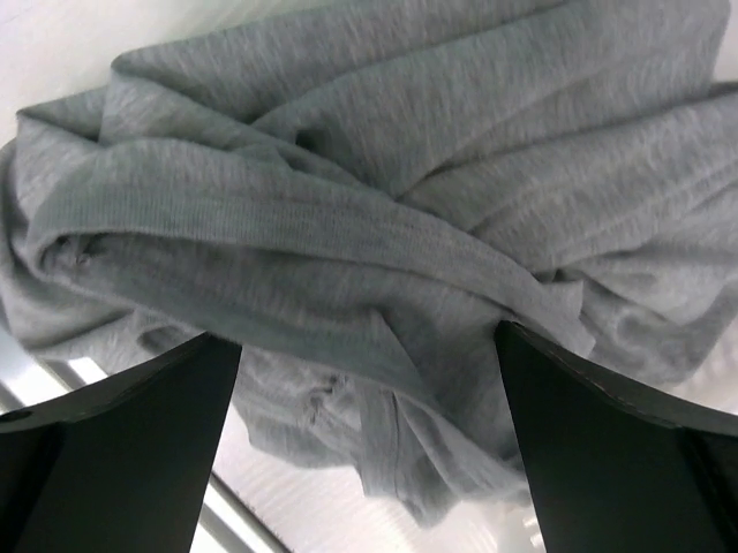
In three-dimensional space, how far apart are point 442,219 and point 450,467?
Roughly 8 cm in a straight line.

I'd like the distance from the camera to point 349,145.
14 cm from the camera.

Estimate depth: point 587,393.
The depth is 9 cm.

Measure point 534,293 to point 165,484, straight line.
Close to 12 cm.

